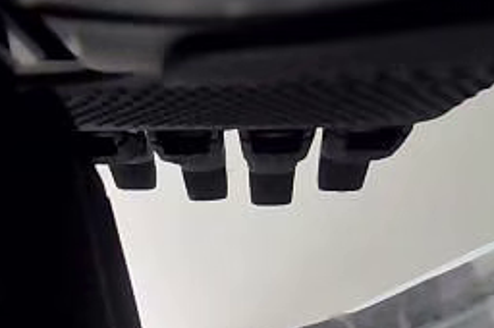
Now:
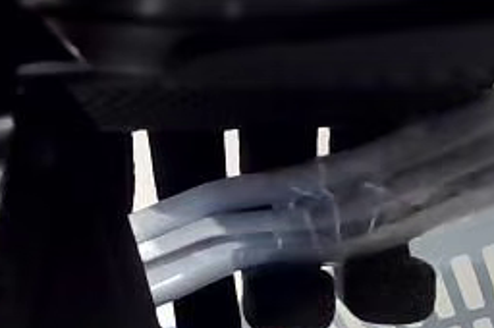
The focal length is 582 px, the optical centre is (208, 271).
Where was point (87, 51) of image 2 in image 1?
on the gripper
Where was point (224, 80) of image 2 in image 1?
on the gripper
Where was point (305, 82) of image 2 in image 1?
on the gripper
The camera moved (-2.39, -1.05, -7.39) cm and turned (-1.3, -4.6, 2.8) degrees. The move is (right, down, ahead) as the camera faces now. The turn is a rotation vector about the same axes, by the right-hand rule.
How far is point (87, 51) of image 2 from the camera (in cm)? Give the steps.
Match in image 1: it moves with the camera, so can't triangulate
Estimated depth ≈ 5.5 cm
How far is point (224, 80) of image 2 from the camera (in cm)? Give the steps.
Match in image 1: it moves with the camera, so can't triangulate
Estimated depth ≈ 6.0 cm
